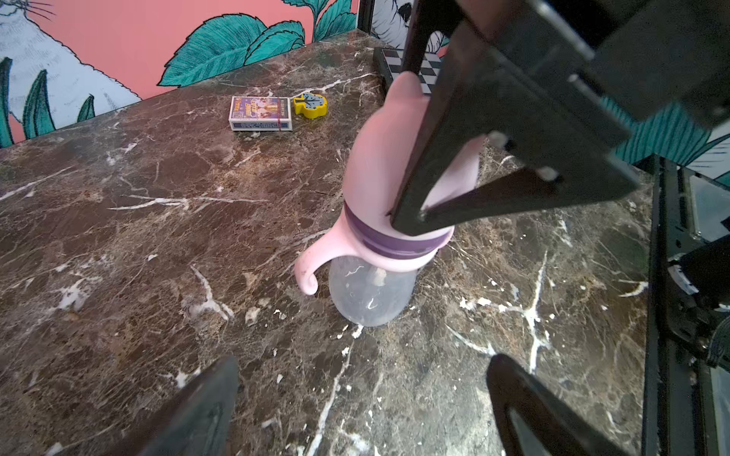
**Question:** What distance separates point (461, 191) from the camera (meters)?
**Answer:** 0.117 meters.

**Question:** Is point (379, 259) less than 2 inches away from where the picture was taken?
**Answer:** No.

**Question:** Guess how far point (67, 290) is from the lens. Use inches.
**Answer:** 9.2 inches.

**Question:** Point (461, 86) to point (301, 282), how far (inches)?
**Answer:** 6.0 inches.

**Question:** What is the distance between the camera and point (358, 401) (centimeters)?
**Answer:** 21.5 centimeters.

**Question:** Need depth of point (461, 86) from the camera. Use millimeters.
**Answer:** 57 millimeters.

